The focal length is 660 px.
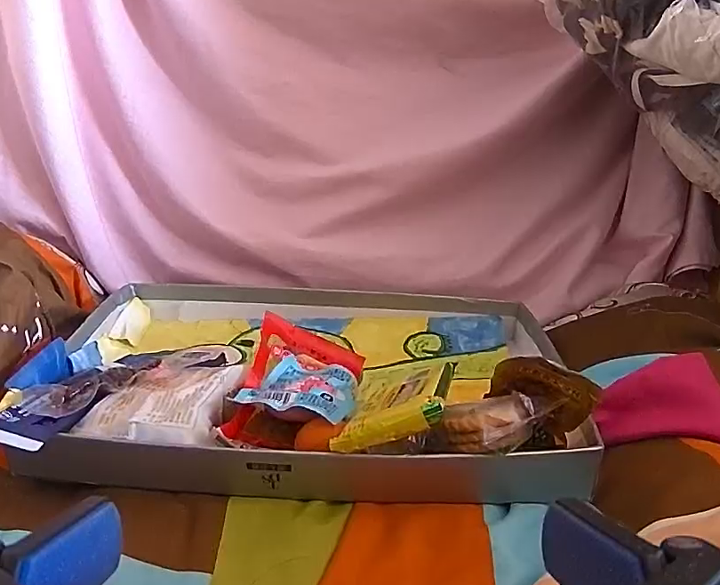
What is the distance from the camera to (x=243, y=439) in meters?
0.348

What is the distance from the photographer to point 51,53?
0.590m

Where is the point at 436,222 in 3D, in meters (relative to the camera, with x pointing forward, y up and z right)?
(0.618, 0.066, 0.071)

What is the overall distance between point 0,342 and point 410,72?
0.457 m

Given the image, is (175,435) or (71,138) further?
(71,138)

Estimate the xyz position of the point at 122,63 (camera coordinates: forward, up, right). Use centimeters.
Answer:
(61.2, 23.6, -23.8)

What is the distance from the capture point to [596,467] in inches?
13.13

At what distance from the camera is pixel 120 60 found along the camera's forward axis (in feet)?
2.008

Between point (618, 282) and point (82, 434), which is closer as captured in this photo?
point (82, 434)

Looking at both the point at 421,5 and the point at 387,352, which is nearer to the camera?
the point at 387,352

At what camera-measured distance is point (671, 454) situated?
1.101ft

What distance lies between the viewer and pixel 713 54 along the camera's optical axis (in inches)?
15.93

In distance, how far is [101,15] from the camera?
0.612m

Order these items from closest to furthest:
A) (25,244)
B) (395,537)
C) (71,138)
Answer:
(395,537) → (25,244) → (71,138)

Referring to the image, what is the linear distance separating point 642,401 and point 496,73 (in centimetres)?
39.0

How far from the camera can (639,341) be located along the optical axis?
44.8 cm

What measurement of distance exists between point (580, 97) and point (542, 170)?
93mm

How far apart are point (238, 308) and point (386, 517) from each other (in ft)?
0.936

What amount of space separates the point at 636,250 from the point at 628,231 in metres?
0.023

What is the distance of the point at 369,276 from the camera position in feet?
1.967

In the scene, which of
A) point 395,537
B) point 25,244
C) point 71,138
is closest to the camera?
point 395,537

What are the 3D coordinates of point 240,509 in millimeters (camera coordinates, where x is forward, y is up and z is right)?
(334, -115, -63)

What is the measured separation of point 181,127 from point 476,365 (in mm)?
360
